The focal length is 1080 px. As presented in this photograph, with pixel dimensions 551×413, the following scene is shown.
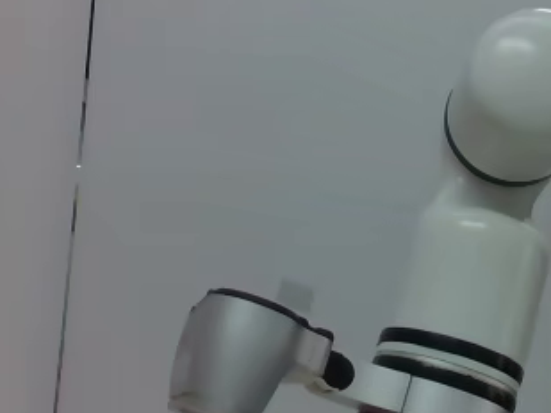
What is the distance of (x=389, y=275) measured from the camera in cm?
87.3

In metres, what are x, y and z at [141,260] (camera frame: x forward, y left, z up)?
(0.909, 0.112, -0.046)

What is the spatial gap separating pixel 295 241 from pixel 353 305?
2.81 inches

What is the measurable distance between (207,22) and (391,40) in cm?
15.6

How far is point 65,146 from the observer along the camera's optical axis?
0.908 metres

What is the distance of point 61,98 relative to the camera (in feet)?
2.955

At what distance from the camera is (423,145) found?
2.884 ft

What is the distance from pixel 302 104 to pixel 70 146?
19.8 centimetres

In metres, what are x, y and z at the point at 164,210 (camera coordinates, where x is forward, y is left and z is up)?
(0.910, 0.092, -0.004)

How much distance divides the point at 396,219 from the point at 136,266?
22.0cm

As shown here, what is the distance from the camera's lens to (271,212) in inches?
35.20

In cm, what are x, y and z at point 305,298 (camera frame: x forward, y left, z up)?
(88.2, -2.5, -7.5)

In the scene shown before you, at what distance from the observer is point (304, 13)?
907 millimetres

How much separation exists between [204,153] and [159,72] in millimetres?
81

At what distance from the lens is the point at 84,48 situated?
3.066 feet

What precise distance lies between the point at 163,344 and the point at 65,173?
16.5 cm

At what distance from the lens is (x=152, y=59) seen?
0.925 m

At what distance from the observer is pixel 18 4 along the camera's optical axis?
82.7 cm
